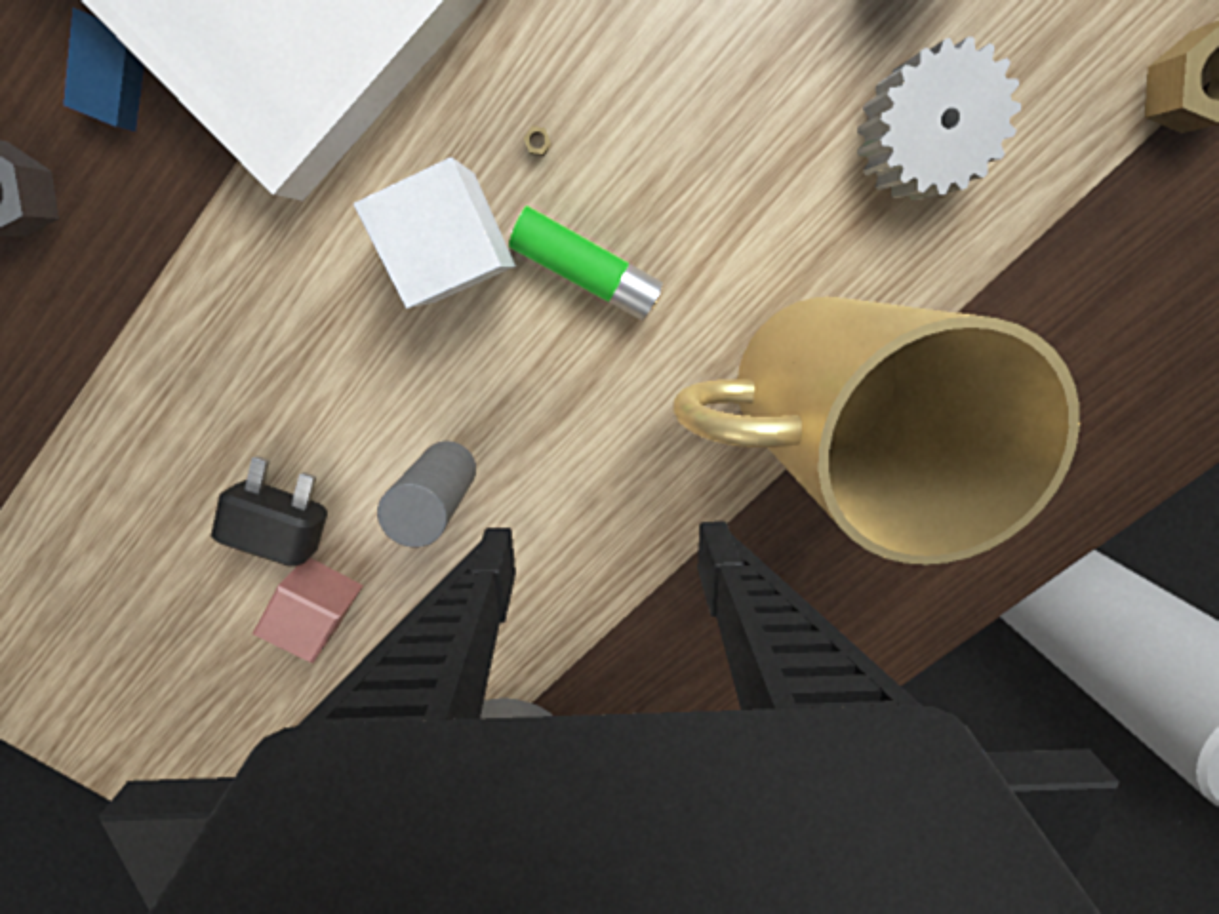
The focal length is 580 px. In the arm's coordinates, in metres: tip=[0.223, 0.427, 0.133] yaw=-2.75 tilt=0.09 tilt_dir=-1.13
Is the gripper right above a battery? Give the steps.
Battery: at (583, 263)
Going straight down, the gripper lands at: (604, 420)
Offset right in the image ≈ -0.006 m
Offset up in the image ≈ 0.071 m
Image right, in the arm's axes = (cos(yaw), sin(yaw)) = (cos(-2.75), sin(-2.75)) = (-0.924, -0.382)
Image up, in the arm's axes = (-sin(yaw), cos(yaw)) = (0.382, -0.924)
Move = offset right × image right + offset up × image up = -0.006 × (-0.924, -0.382) + 0.071 × (0.382, -0.924) = (0.033, -0.063) m
Target = tip + move = (0.223, 0.427) + (0.033, -0.063) = (0.256, 0.364) m
Distance to move = √(0.033² + (-0.063)²) = 0.071 m
Lined up (within 0.02 m)? 0.071 ≥ 0.02, so no
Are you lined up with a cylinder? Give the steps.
Cylinder: at (427, 496)
Going straight down, the gripper lands at: (604, 420)
Offset right in the image ≈ -0.069 m
Offset up in the image ≈ -0.014 m
Image right, in the arm's axes = (cos(yaw), sin(yaw)) = (cos(-2.75), sin(-2.75)) = (-0.924, -0.382)
Image up, in the arm's axes = (-sin(yaw), cos(yaw)) = (0.382, -0.924)
Move = offset right × image right + offset up × image up = -0.069 × (-0.924, -0.382) + (-0.014) × (0.382, -0.924) = (0.058, 0.039) m
Target = tip + move = (0.223, 0.427) + (0.058, 0.039) = (0.281, 0.466) m
Distance to move = √(0.058² + 0.039²) = 0.070 m
Lined up (within 0.02 m)? 0.070 ≥ 0.02, so no
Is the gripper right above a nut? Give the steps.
Nut: at (528, 141)
Going straight down, the gripper lands at: (604, 420)
Offset right in the image ≈ -0.028 m
Offset up in the image ≈ 0.119 m
Image right, in the arm's axes = (cos(yaw), sin(yaw)) = (cos(-2.75), sin(-2.75)) = (-0.924, -0.382)
Image up, in the arm's axes = (-sin(yaw), cos(yaw)) = (0.382, -0.924)
Move = offset right × image right + offset up × image up = -0.028 × (-0.924, -0.382) + 0.119 × (0.382, -0.924) = (0.071, -0.099) m
Target = tip + move = (0.223, 0.427) + (0.071, -0.099) = (0.294, 0.328) m
Distance to move = √(0.071² + (-0.099)²) = 0.122 m
Lined up (within 0.02 m)? 0.122 ≥ 0.02, so no
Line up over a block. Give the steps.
Block: at (435, 233)
Going straight down, the gripper lands at: (604, 420)
Offset right in the image ≈ -0.061 m
Offset up in the image ≈ 0.083 m
Image right, in the arm's axes = (cos(yaw), sin(yaw)) = (cos(-2.75), sin(-2.75)) = (-0.924, -0.382)
Image up, in the arm's axes = (-sin(yaw), cos(yaw)) = (0.382, -0.924)
Move = offset right × image right + offset up × image up = -0.061 × (-0.924, -0.382) + 0.083 × (0.382, -0.924) = (0.088, -0.053) m
Target = tip + move = (0.223, 0.427) + (0.088, -0.053) = (0.311, 0.374) m
Distance to move = √(0.088² + (-0.053)²) = 0.103 m
Already lined up (within 0.02 m)? 0.103 ≥ 0.02, so no
